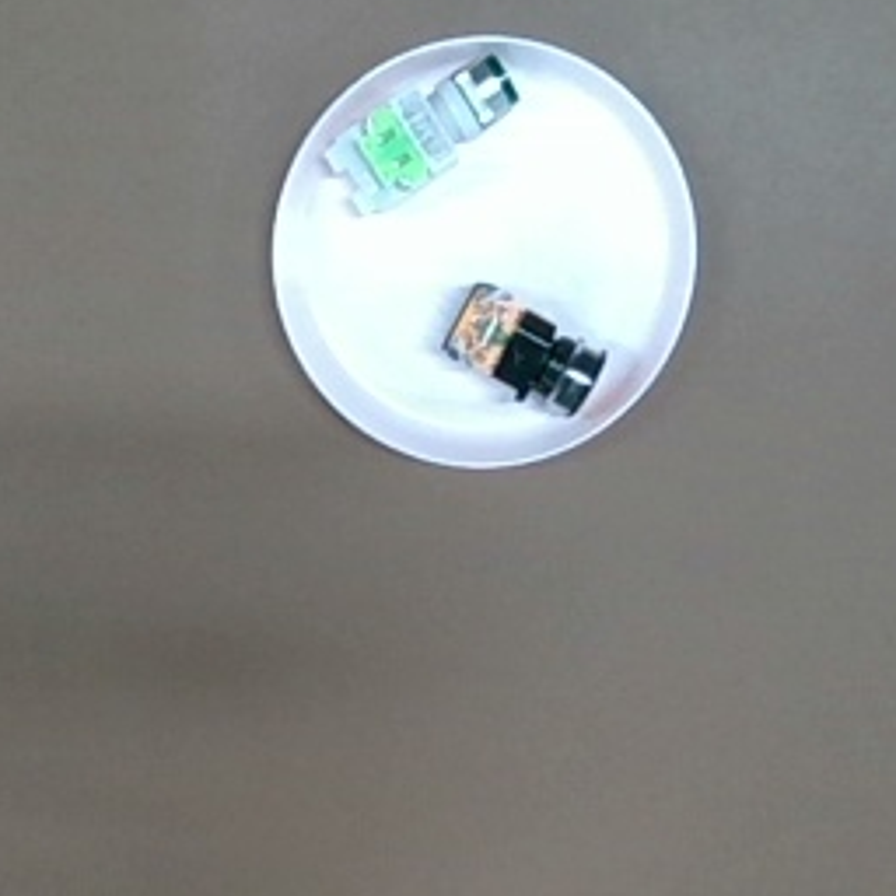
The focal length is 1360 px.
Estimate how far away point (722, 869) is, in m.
0.672
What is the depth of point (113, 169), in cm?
60.6
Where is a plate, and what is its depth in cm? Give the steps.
Pixel: (565, 208)
Edge pixels: (484, 36), (484, 467)
Apparent size = 467 - 36 = 431 px
True size ≈ 18.5 cm
Depth = focal length * true size / apparent size = 1360 * 18.5 / 431 = 58.4 cm
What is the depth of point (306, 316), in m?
0.608
